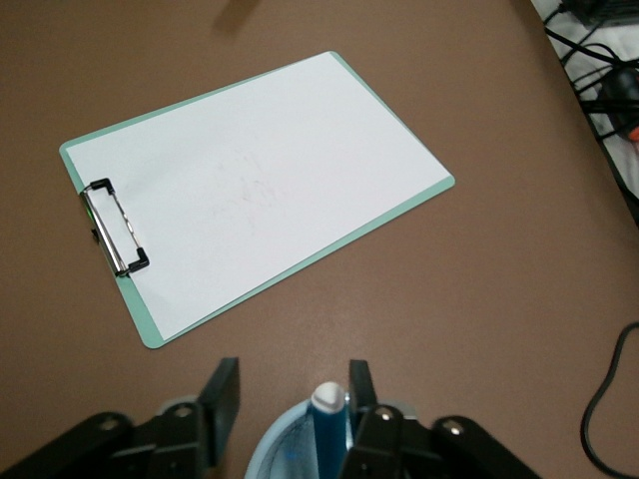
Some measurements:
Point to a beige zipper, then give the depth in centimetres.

not in this picture

depth of the spot at 13,208 relative to the marker seen at 327,429, how much more
[centimetres]

roughly 15.5 cm

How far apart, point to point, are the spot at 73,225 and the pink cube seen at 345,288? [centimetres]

not in this picture

